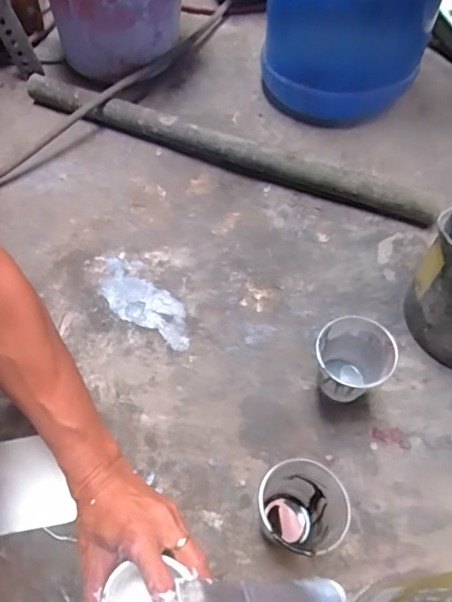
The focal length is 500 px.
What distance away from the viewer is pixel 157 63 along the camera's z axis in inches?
33.94

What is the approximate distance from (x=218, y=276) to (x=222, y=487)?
0.268 m

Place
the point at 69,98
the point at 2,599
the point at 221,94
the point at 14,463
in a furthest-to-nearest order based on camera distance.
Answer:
the point at 221,94 → the point at 69,98 → the point at 14,463 → the point at 2,599

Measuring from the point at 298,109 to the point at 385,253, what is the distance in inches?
12.19

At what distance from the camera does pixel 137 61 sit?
839 millimetres

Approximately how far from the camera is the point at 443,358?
1.965 ft

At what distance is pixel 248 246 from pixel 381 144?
299 millimetres

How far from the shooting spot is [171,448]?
0.548 meters

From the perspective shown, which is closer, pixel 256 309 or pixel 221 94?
pixel 256 309

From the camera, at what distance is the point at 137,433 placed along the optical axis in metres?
0.552

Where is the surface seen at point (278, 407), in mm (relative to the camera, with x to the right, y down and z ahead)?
(59, 123, 582)

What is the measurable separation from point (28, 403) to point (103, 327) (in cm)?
21.4

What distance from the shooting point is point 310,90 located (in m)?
0.805

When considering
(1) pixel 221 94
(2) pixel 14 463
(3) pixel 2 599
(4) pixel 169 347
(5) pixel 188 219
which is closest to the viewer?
(3) pixel 2 599

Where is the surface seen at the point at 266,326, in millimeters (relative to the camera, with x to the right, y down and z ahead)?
(49, 33, 636)

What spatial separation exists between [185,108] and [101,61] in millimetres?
163

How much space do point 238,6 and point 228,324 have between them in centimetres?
73.3

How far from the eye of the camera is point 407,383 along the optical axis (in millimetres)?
594

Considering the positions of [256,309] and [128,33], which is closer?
[256,309]

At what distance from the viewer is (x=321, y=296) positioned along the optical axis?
2.161 ft

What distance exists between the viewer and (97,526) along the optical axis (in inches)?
15.74

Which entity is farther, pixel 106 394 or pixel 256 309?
pixel 256 309

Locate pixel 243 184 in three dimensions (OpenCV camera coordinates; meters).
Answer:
(0.026, -0.180, 0.769)
